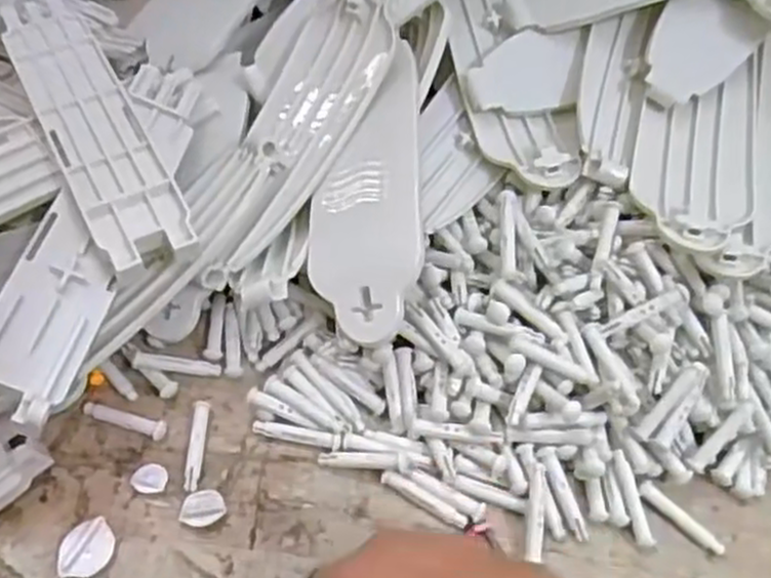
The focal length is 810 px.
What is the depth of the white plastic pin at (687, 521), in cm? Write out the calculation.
Edge pixels: (640, 483), (722, 554)
True span ≈ 4.4 cm
Apparent span = √((722 - 640)² + (554 - 483)²) = 108 px
Distance from the camera = focal length × true span / apparent span = 810 × 4.4 / 108 = 33.0 cm
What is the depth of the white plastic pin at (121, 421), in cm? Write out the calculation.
Edge pixels: (83, 410), (166, 432)
True span ≈ 3.8 cm
Apparent span = √((166 - 83)² + (432 - 410)²) = 86 px
Distance from the camera = focal length × true span / apparent span = 810 × 3.8 / 86 = 35.8 cm
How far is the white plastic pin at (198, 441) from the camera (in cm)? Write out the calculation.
Edge pixels: (203, 400), (189, 492)
True span ≈ 4.0 cm
Apparent span = √((203 - 189)² + (492 - 400)²) = 93 px
Distance from the camera = focal length × true span / apparent span = 810 × 4.0 / 93 = 34.8 cm
